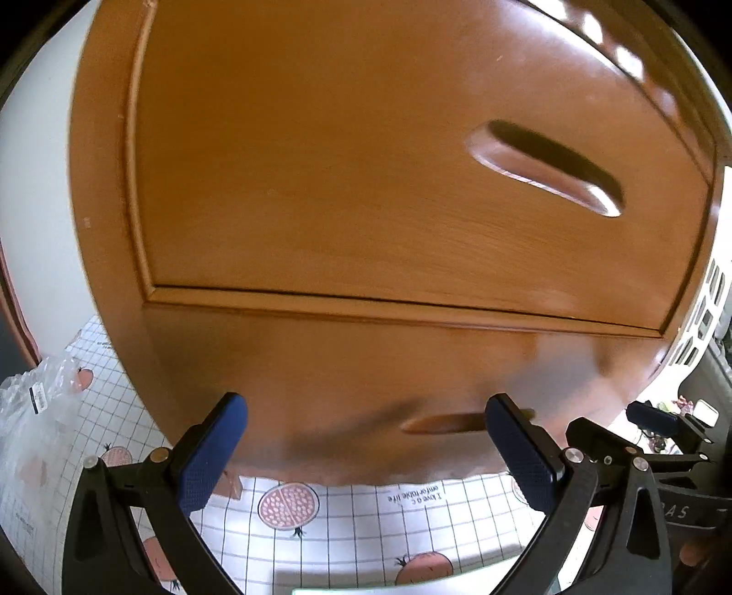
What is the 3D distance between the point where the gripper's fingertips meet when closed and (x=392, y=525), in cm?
23.7

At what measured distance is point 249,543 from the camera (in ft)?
0.68

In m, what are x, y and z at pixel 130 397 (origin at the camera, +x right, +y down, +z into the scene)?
(-0.380, 0.135, 0.321)

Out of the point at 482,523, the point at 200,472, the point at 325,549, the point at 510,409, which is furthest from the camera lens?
the point at 482,523

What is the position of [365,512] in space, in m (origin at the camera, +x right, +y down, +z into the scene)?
(0.001, 0.223, 0.260)

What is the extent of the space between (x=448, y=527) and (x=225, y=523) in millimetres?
256

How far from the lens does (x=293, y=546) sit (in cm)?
21.6

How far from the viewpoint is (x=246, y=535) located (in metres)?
0.21

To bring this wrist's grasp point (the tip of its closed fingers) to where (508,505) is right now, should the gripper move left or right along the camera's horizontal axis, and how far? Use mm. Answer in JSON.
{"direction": "right", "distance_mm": 187}

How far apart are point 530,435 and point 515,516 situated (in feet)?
1.02

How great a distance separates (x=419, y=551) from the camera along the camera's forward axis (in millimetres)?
225

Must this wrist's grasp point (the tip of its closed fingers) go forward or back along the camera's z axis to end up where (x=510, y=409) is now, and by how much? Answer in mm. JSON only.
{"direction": "back", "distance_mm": 39}

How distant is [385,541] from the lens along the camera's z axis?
9.20 inches

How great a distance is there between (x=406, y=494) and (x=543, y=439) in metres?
0.27

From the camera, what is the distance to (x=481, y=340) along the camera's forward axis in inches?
3.91

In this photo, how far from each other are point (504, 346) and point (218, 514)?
33.3 cm

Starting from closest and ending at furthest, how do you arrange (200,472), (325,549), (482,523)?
(200,472) < (325,549) < (482,523)

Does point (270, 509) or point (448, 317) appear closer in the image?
point (448, 317)

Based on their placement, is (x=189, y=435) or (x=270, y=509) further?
(x=270, y=509)

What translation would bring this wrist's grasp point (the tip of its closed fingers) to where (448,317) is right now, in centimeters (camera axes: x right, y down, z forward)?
(2.9, -3.3, -3.7)

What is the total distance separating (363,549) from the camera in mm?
225

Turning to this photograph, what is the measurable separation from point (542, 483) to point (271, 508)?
29.1 centimetres

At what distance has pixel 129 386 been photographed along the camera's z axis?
0.34 m

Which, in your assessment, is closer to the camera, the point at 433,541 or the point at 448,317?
the point at 448,317

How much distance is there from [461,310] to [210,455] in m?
0.10

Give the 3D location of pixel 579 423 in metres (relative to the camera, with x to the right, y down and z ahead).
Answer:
(0.114, 0.058, 0.109)

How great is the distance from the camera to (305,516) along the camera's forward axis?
0.794ft
